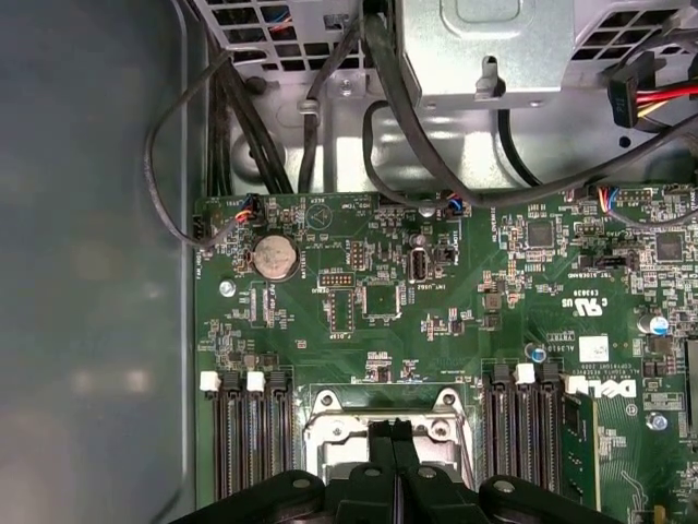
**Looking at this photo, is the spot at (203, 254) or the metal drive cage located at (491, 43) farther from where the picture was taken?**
the spot at (203, 254)

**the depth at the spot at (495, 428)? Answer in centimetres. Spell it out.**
nineteen centimetres

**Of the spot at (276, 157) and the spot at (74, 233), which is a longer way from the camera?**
the spot at (276, 157)

